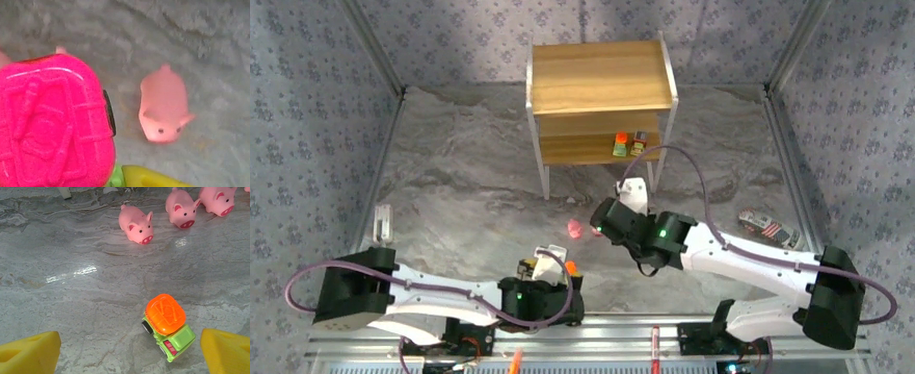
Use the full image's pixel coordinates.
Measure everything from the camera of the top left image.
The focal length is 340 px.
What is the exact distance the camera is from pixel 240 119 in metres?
0.253

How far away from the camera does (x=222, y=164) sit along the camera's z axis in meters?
0.245

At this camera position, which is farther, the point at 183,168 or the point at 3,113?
the point at 183,168

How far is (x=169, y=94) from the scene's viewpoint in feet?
0.723

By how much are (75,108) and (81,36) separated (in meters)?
0.183

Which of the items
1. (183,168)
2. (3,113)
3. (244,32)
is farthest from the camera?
(244,32)

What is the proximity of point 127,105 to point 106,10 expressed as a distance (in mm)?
72

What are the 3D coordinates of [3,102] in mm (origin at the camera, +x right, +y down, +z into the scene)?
(-25, 2, 66)

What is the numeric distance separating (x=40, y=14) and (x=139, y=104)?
3.83 inches

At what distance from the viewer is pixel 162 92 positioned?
8.67 inches

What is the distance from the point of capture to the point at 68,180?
2.70 inches

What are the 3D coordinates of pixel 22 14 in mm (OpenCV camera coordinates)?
(-76, -58, 240)

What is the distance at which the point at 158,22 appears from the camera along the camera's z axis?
25.6 centimetres

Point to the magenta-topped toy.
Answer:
(47,131)

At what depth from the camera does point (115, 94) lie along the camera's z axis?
0.241 metres

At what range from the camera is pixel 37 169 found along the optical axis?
67mm
